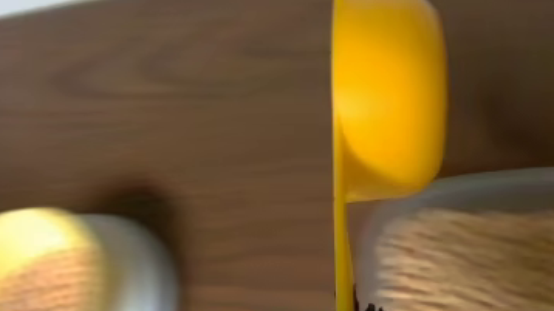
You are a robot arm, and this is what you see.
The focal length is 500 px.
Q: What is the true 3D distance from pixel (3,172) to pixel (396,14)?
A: Roughly 45.8 cm
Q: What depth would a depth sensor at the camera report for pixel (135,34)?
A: Roughly 51.9 cm
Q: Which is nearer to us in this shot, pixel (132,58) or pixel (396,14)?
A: Pixel (396,14)
